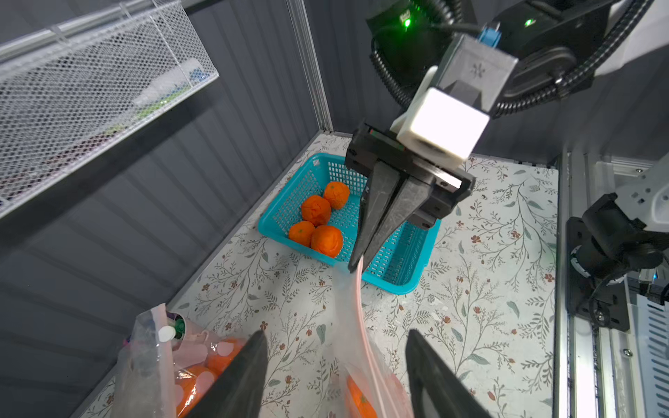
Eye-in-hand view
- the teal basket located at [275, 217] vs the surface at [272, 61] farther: surface at [272, 61]
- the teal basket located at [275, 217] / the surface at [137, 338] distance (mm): 316
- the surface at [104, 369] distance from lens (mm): 500
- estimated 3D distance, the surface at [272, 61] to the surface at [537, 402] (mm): 871
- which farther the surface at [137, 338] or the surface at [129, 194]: surface at [129, 194]
